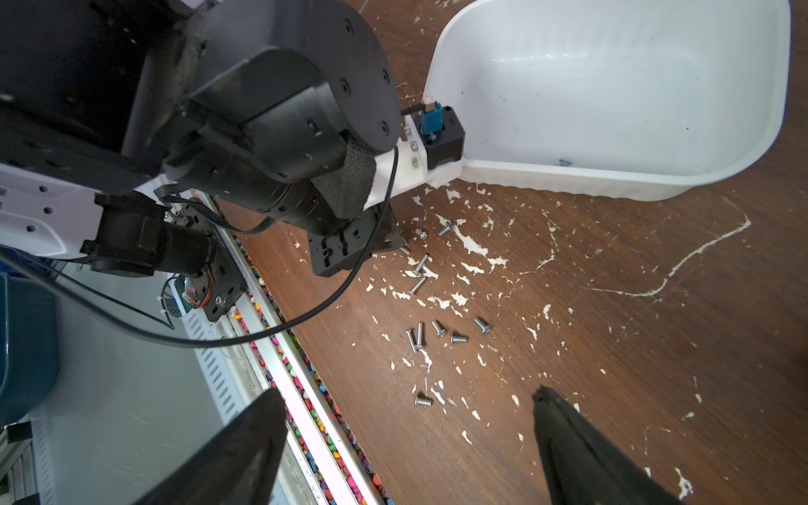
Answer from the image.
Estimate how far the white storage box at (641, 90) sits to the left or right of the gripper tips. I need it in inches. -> To line the gripper up with the white storage box at (641, 90), it needs to move 8.5 in to the right.
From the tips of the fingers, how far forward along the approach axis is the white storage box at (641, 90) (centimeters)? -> The approach-axis offset between the TCP and the white storage box at (641, 90) is 23.4 cm.
